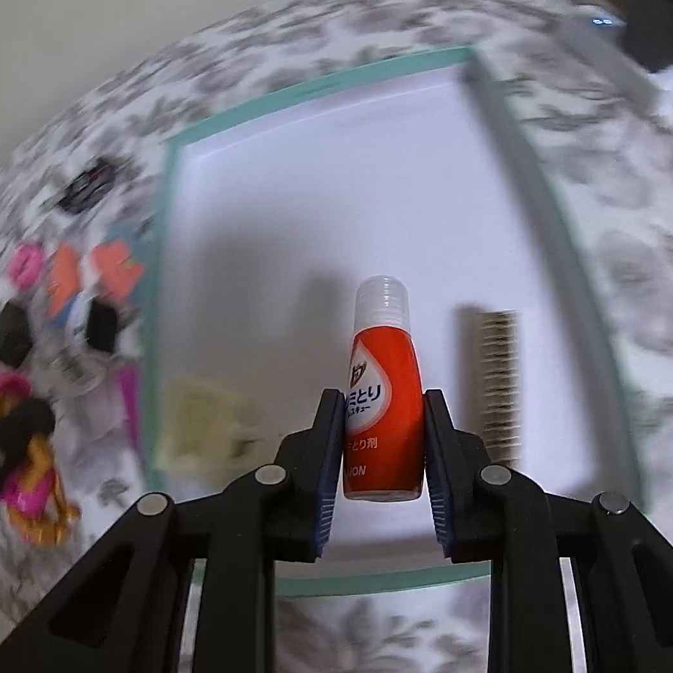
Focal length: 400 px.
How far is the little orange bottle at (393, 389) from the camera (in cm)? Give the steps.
True span: about 2.2 cm
Edge pixels: (348, 388), (423, 391)
Span in the image = sqrt((423 - 348)^2 + (391 - 388)^2) = 75 px
Depth = focal length * true span / span in the image = 400 * 2.2 / 75 = 11.7 cm
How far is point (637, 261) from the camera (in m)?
0.186
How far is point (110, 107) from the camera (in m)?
0.367
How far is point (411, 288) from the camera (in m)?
0.204
